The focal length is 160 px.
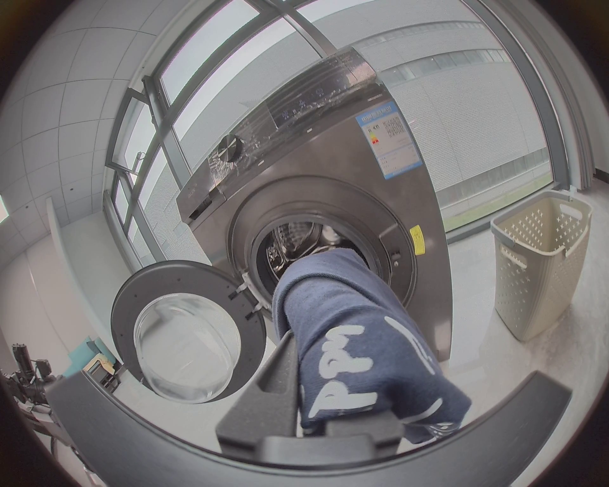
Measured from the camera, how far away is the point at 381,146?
21.8cm

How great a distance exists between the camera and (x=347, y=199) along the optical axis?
0.908 ft

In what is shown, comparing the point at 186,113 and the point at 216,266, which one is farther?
the point at 186,113

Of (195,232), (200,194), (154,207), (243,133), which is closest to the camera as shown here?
(243,133)

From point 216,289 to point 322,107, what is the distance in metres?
0.46

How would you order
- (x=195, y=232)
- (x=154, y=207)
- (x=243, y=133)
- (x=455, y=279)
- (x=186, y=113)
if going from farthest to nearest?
1. (x=154, y=207)
2. (x=186, y=113)
3. (x=455, y=279)
4. (x=195, y=232)
5. (x=243, y=133)

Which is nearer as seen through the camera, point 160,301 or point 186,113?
point 160,301

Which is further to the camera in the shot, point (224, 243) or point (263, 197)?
point (224, 243)

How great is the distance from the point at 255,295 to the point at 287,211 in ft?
0.93

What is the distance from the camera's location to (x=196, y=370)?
1.073 feet

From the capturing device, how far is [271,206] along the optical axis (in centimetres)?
33.2

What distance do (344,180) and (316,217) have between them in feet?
0.27

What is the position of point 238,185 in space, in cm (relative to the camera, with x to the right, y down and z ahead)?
(-14.2, -12.1, 32.4)

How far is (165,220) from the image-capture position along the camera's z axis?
65.62 inches

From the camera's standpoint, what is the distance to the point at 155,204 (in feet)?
5.33

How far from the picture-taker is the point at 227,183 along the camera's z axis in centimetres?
32.6

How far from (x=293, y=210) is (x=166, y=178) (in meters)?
1.84

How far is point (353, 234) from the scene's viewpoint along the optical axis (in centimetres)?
29.7

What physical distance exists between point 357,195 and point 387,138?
0.10m

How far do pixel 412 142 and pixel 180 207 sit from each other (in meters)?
0.58

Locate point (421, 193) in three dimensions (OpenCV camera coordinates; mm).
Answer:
(187, -79, 226)

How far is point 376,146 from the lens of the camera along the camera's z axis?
0.22m

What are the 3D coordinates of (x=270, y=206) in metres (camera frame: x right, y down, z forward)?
(-0.072, -0.076, 0.333)
